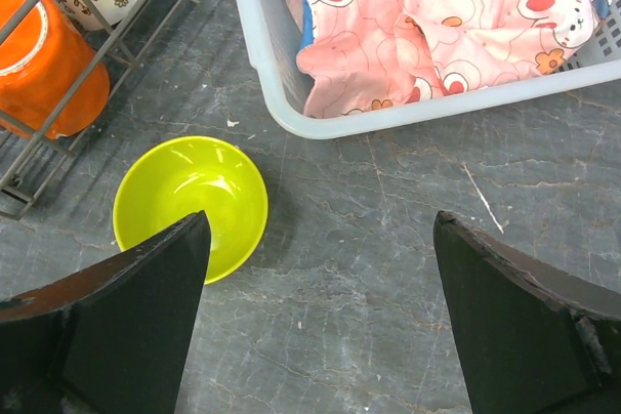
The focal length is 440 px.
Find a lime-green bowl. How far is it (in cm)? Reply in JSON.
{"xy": [193, 175], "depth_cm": 36.9}
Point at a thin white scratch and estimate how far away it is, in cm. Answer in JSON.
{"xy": [462, 164], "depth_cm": 39.4}
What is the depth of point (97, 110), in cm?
34.6
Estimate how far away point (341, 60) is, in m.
0.361
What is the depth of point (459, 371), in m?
0.345
